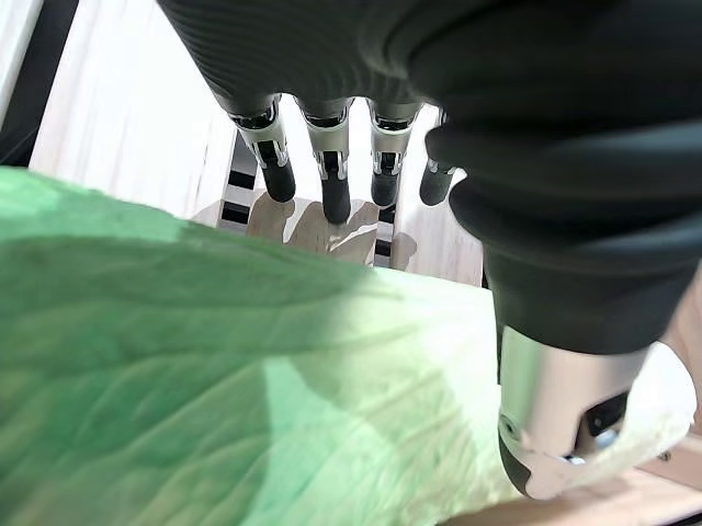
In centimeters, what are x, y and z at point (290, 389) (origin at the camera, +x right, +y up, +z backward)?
(-2.0, -3.1, -10.0)

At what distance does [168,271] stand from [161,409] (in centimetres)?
3.7

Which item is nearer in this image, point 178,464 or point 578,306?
point 578,306

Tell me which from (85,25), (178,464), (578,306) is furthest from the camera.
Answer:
(85,25)

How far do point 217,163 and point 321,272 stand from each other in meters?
0.13

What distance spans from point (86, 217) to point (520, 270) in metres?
0.11

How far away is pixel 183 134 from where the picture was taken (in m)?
0.19

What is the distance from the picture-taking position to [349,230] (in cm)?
21.6

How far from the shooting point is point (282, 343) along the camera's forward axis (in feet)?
0.33

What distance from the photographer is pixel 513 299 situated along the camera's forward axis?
8.0cm

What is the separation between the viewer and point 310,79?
3.14 inches

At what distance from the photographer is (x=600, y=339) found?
7.2cm

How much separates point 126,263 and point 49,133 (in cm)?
13.4

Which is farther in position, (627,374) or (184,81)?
(184,81)

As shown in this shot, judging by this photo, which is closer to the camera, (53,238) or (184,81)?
(53,238)

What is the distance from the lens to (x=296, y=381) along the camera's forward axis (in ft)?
0.33

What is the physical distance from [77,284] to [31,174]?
0.03 metres

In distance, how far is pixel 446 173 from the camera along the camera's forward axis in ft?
0.53

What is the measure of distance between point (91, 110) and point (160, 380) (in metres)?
0.16

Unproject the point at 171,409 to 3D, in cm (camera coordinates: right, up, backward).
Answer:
(-5.1, -3.4, -9.4)

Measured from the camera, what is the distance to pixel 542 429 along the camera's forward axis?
0.290 ft

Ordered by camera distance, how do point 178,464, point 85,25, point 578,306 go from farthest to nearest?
point 85,25 → point 178,464 → point 578,306

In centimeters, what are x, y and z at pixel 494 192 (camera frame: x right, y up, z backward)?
(2.6, 1.7, -6.6)
